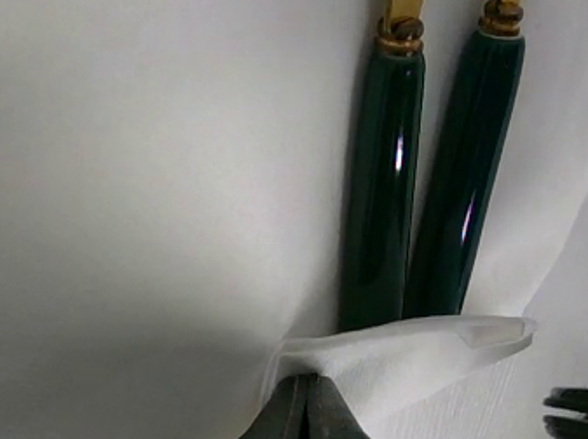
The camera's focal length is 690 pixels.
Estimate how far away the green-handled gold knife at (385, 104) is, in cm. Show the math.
Real span ≈ 1.0 cm
Edge pixels: (361, 101), (420, 109)
Span in the image = √((420 − 361)² + (109 − 101)²) = 60 px
Distance from the camera = focal length × real span / span in the image = 690 × 1.0 / 60 = 11.5 cm
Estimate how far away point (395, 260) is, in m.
0.139
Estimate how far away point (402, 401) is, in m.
0.179
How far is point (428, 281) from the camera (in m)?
0.159
